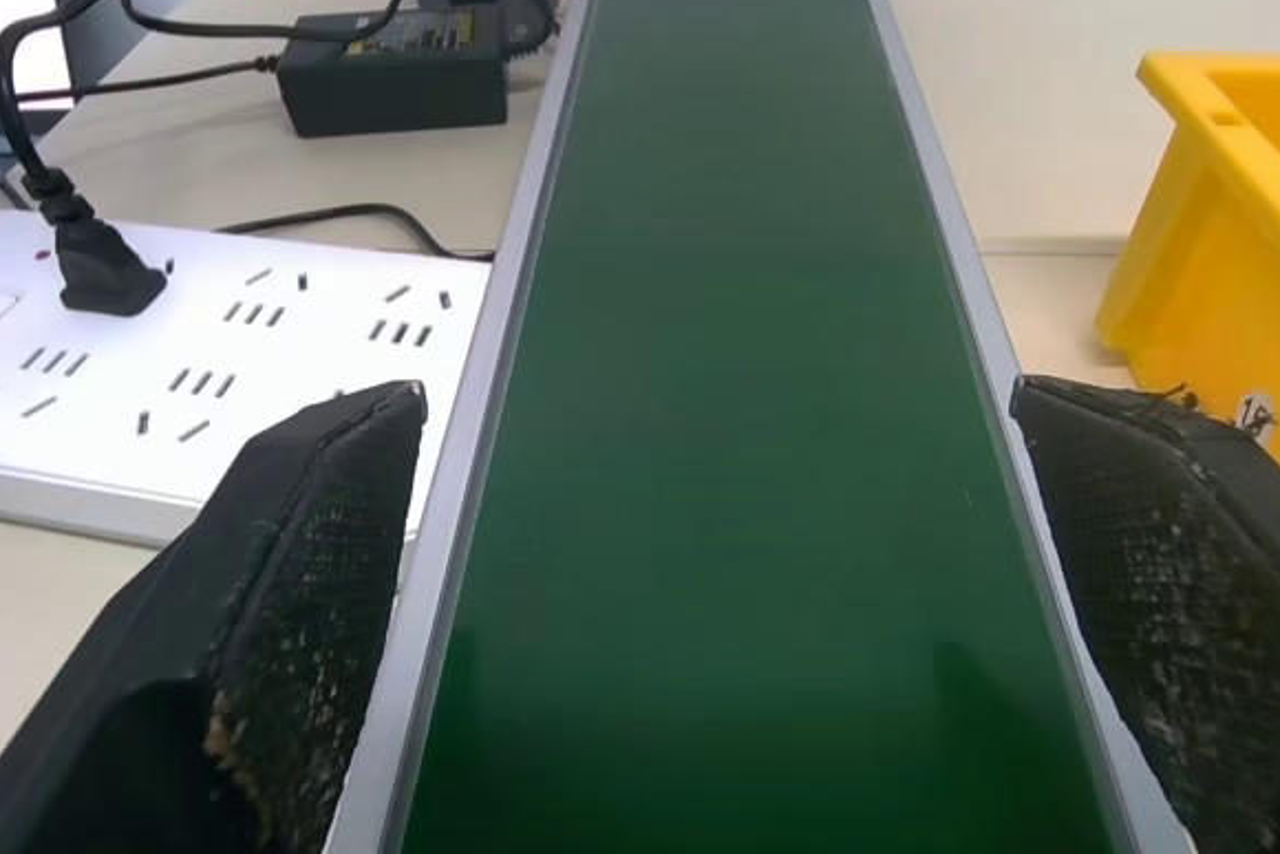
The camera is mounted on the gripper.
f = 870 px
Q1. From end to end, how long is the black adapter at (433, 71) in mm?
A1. 89 millimeters

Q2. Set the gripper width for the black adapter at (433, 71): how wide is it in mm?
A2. 45 millimeters

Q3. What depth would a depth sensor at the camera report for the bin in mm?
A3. 188 millimeters

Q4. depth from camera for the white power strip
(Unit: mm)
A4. 208 millimeters

